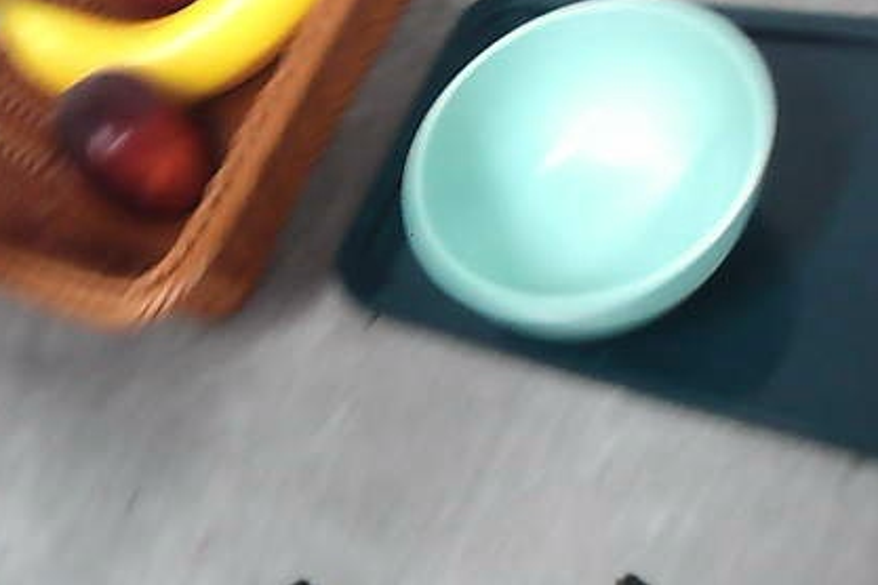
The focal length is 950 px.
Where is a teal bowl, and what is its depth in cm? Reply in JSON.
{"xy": [586, 165], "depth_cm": 36.5}
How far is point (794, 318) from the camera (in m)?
0.322
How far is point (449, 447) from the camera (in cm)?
35.3
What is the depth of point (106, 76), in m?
0.399
